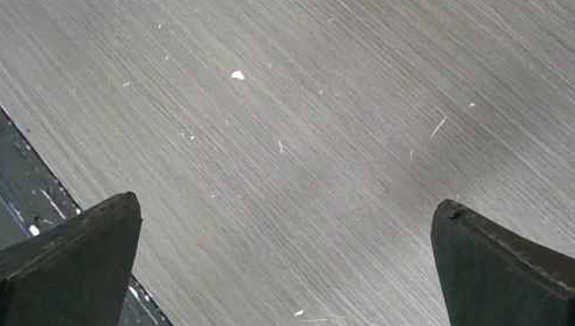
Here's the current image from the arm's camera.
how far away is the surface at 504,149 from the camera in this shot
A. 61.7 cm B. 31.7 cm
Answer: B
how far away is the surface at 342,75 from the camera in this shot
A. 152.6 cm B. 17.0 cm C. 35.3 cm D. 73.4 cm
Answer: C
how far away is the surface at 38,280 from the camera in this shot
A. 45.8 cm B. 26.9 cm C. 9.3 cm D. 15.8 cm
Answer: C
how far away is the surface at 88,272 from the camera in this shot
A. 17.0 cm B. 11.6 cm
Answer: B
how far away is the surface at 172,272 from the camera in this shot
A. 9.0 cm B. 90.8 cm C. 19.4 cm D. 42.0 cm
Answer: D
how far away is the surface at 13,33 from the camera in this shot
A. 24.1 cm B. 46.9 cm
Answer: B
